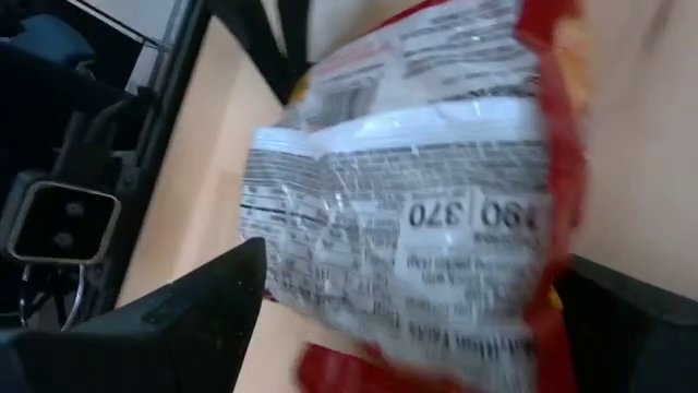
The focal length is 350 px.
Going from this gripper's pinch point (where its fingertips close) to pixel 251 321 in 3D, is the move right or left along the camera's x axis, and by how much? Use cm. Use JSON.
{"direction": "left", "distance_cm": 3.7}

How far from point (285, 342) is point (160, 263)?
10.3 centimetres

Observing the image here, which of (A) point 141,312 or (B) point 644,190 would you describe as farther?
(B) point 644,190

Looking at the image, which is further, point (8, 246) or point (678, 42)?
point (8, 246)

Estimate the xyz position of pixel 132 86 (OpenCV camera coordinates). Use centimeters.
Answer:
(-14.6, -7.4, 23.4)

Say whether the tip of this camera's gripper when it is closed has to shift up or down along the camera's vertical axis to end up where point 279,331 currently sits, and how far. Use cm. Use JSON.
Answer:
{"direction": "down", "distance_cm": 4.0}

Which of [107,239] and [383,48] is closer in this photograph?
[383,48]

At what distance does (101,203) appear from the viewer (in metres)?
0.208

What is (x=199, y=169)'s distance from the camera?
206 millimetres

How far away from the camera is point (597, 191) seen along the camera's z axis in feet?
0.344

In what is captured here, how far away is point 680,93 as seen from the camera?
0.100 m

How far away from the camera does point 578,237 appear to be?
0.105 metres

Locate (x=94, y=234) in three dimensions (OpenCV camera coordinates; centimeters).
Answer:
(-15.2, 2.2, 20.7)

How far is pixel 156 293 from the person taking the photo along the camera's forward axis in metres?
0.069

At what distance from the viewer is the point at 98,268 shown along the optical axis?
21.8 cm

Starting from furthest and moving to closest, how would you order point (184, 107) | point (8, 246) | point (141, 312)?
point (184, 107) → point (8, 246) → point (141, 312)

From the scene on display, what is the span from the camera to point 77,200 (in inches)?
7.84

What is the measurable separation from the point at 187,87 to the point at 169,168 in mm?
56

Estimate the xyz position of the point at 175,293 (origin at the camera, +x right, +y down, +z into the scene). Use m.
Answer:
(-0.034, 0.019, 0.069)

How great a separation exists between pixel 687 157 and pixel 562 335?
64 mm

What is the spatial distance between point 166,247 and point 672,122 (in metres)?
0.232

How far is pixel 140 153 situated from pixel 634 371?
10.00 inches

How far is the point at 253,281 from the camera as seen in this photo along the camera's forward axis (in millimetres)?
93

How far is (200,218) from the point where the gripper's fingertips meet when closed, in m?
0.128

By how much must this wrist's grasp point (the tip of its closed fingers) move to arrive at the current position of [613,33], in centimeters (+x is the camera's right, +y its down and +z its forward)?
(7.4, -7.1, 0.2)

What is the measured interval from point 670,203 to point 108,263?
271 millimetres

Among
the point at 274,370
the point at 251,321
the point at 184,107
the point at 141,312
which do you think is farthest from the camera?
the point at 184,107
